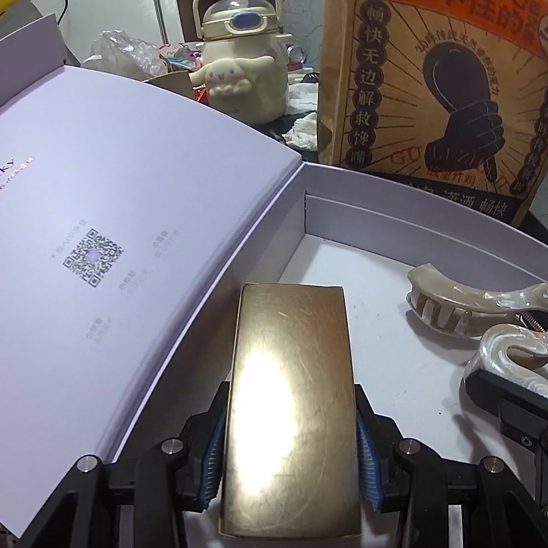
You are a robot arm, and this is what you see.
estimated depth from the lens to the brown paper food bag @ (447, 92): 10 centimetres
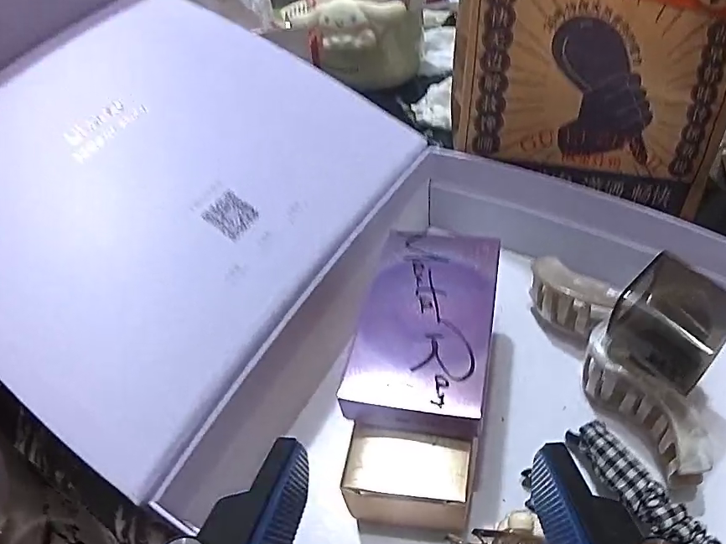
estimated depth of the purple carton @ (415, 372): 18 centimetres
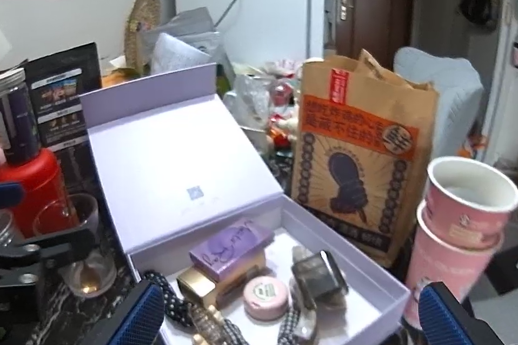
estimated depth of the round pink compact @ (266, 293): 34 centimetres
